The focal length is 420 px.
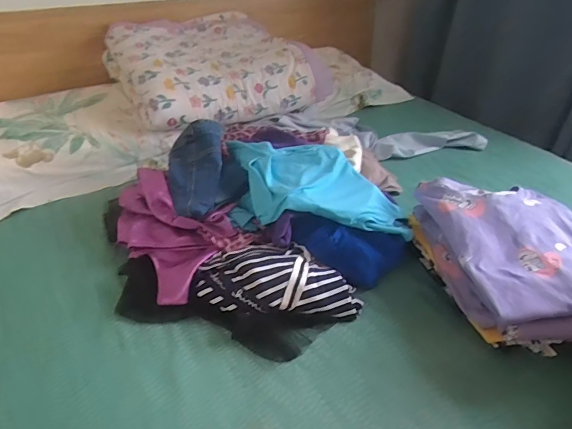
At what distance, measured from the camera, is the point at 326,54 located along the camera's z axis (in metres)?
1.572

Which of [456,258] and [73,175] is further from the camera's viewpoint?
[73,175]

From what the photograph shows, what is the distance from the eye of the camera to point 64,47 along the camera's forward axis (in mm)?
1192

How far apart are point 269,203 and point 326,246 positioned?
130mm

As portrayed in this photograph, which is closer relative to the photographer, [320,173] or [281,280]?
[281,280]

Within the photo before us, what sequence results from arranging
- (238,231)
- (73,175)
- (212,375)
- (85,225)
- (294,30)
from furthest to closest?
(294,30) > (73,175) > (85,225) > (238,231) > (212,375)

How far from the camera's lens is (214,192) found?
0.811 metres

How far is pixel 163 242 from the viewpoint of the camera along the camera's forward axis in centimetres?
76.8

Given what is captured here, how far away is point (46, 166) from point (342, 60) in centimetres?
106.2

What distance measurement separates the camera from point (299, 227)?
0.751m

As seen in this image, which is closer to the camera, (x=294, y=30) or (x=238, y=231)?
(x=238, y=231)

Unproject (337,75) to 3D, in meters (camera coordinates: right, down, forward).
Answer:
(0.169, -0.458, 1.378)

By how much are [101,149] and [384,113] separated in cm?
90.3

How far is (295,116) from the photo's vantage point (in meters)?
1.197

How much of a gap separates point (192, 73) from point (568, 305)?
3.155 ft

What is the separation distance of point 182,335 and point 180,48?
0.851 m

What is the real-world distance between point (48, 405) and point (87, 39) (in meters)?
1.040

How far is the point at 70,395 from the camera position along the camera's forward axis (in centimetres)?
57.8

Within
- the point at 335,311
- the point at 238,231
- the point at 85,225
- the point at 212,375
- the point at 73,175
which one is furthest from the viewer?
the point at 73,175

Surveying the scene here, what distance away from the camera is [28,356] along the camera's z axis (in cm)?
62.8

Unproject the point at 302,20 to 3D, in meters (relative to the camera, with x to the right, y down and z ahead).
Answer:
(0.076, -0.875, 1.883)

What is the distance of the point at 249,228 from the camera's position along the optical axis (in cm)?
80.3

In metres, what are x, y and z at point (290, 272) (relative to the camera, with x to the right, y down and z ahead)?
(0.008, 0.095, 0.678)
